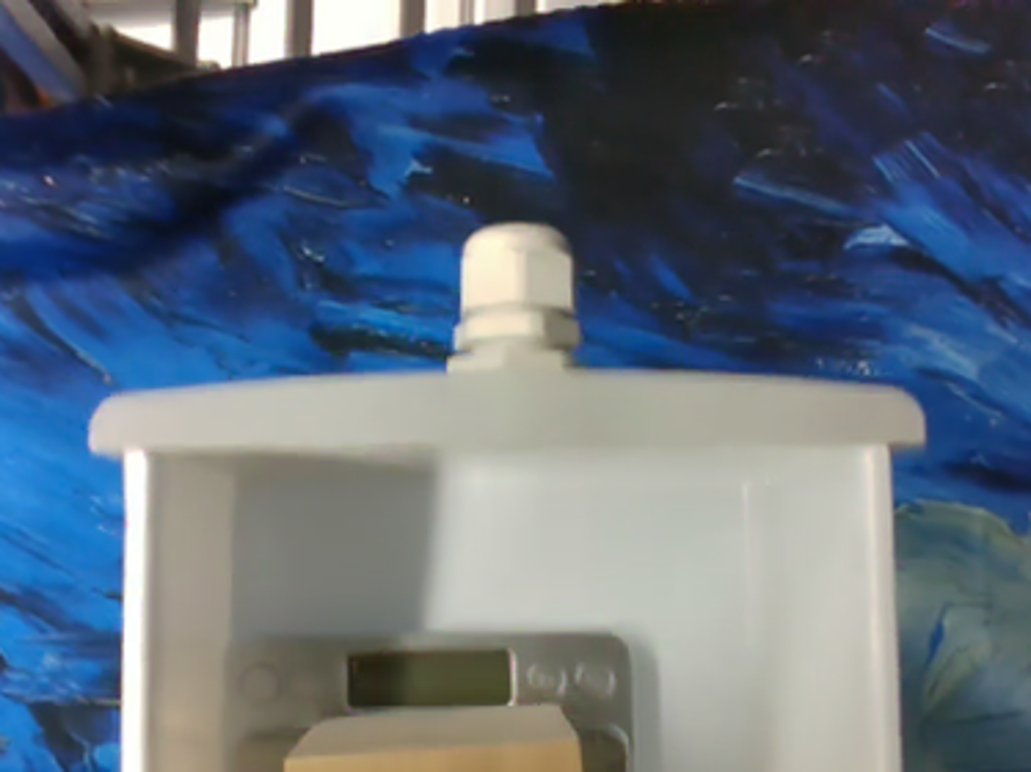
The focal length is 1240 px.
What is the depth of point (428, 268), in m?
0.43
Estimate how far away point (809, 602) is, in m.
0.28
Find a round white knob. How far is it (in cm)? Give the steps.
Position in the image: (516, 307)
Edges: (461, 296), (572, 296)
Apparent span = 572 − 461 = 111 px
Physical span ≈ 2.4 cm
Distance = focal length × physical span ÷ apparent span = 1240 × 2.4 ÷ 111 = 26.8 cm
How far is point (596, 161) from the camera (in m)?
0.43
